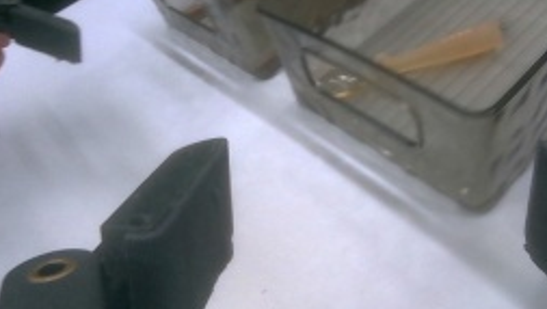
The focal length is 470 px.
> Give me the range from the camera to point (264,91). Give it in centimeters.
34
> From the camera's point of view, is point (513,48) more than 20 cm away? True or false?
True
> Quick one: depth of point (539,225)? Give it in centimeters.
9
> how far away is point (375,48) from the camera in this shot
Give it in centimeters.
32
> Is the distance from the camera to point (228,124) smaller than the distance from the camera to point (204,245)? True or false?
False
> Give the depth of point (414,180) relative to the camera. Give it in centimeters.
25
> Judging from the image, how far is point (539,225) from point (264,91)? Give it in centimeters.
26
